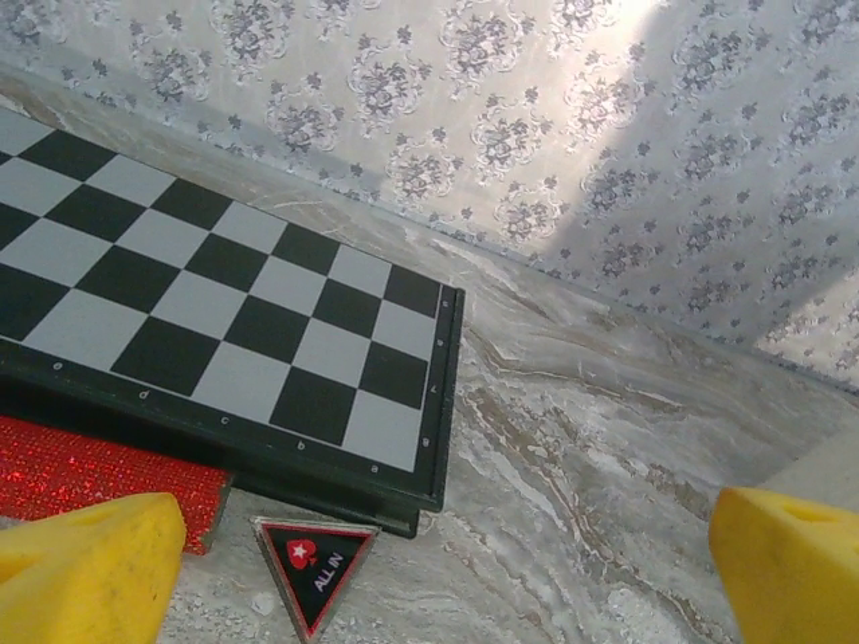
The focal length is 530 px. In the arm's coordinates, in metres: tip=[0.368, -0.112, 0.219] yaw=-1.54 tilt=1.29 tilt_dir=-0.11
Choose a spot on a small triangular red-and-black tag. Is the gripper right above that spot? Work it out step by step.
Small triangular red-and-black tag: pixel (316, 570)
Spot straight below the gripper: below the picture
Gap right in the picture: about 0.019 m
Gap up in the picture: about 0.060 m
Picture right, in the arm's axes = (cos(yaw), sin(yaw)) = (cos(-1.54), sin(-1.54)) = (0.031, -1.000)
Picture up, in the arm's axes = (-sin(yaw), cos(yaw)) = (1.000, 0.031)
Move = gap right * picture right + gap up * picture up = 0.019 * (0.031, -1.000) + 0.060 * (1.000, 0.031) = (0.061, -0.017) m
New position = tip + move = (0.368, -0.112) + (0.061, -0.017) = (0.429, -0.129) m
Length of the move = sqrt(0.061^2 + (-0.017)^2) = 0.063 m
Lined up (within 0.02 m)? 0.063 >= 0.02, so no
